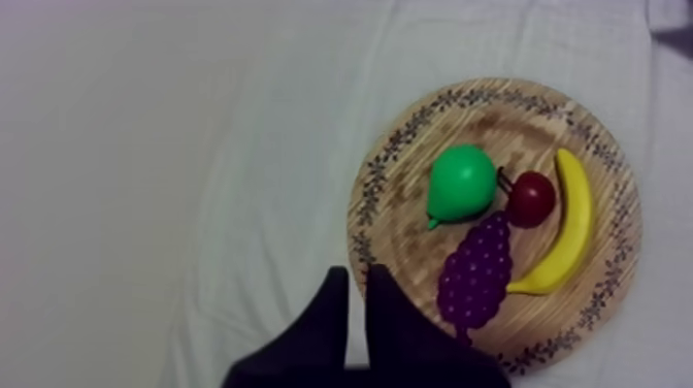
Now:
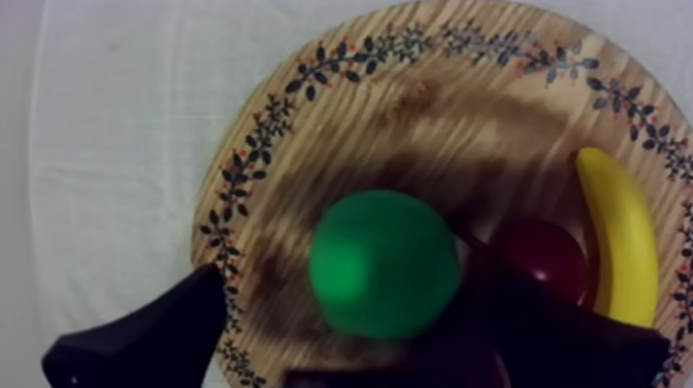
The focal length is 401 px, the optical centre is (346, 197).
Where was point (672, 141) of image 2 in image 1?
[608, 152]
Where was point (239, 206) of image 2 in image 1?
[393, 156]
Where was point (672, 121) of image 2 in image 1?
[609, 143]
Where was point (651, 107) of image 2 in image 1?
[597, 135]
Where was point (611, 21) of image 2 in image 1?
[584, 97]
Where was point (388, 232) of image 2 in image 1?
[470, 154]
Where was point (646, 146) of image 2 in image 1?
[593, 152]
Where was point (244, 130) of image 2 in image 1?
[406, 119]
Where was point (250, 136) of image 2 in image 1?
[407, 122]
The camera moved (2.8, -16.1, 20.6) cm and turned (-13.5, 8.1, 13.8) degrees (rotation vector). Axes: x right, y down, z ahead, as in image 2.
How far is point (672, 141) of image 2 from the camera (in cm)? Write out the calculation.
In image 1: (608, 152)
Lens distortion: too large to triangulate
Estimated depth: about 15.5 cm
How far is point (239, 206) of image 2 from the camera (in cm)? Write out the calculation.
In image 1: (393, 156)
Lens distortion: small
Corrected for the turn = (393, 156) rotated by (13.5, -8.1, -13.8) degrees = (314, 54)
Parallax in y = 54 - 206 = -152 px
Pixels from centre = 54 - 197 = -143 px
Depth = (focal length * move down - pixels from centre * move ahead) / parallax = (401 * (-16.1) - (-143) * 20.6) / (-152) = (-6456.1 - (-2945.8)) / (-152) = -3510.3 / (-152) = 23.1 cm
